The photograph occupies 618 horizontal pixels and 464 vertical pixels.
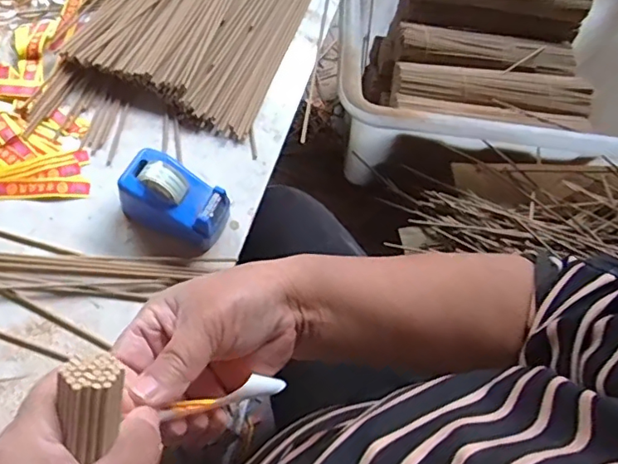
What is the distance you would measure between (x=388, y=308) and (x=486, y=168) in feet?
1.80

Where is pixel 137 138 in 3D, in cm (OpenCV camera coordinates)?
(-18.2, -9.9, 53.7)

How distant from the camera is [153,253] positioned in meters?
0.50

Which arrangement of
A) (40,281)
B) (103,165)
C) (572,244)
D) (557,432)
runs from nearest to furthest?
(557,432)
(40,281)
(103,165)
(572,244)

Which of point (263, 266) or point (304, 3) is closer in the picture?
point (263, 266)

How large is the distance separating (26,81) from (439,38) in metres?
0.68

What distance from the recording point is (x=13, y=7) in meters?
0.58

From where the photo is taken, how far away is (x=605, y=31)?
957 mm

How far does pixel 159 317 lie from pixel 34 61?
0.41 metres

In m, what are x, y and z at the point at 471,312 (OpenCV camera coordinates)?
(0.094, 0.045, 0.347)

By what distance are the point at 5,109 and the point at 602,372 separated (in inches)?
21.41

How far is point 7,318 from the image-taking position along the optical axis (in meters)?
0.45

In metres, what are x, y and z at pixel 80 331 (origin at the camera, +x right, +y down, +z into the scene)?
(-0.197, 0.084, 0.454)

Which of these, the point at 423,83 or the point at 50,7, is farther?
the point at 423,83

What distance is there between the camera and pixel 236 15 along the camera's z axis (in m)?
0.60

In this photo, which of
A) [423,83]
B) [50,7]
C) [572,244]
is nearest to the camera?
[50,7]

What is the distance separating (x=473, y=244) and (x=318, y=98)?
19.77 inches

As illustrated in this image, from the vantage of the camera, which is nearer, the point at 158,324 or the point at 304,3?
the point at 158,324

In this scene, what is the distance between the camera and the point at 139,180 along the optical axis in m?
0.46

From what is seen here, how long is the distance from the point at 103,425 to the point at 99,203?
327 millimetres

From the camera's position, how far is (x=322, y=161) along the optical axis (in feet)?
3.48

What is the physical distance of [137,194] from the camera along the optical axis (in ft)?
1.51

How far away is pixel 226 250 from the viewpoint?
50.6 cm
